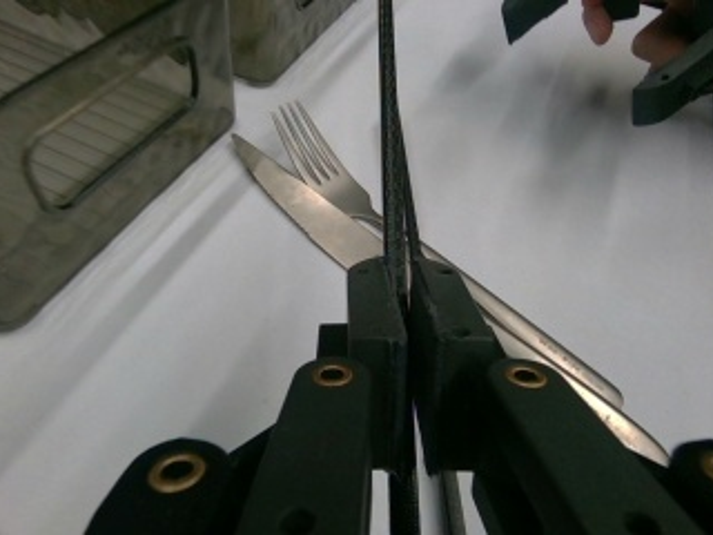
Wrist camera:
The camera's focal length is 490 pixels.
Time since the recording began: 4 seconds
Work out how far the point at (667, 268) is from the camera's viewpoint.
235 mm
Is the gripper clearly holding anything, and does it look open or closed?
Nothing clearly held; it looks closed
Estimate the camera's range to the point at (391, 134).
129 mm
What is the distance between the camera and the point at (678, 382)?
197 mm
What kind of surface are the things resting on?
A plain white surface
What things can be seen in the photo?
Fork, knife, clear bins, black grippers, part of a hand
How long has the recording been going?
The recording has been going for 4 seconds.
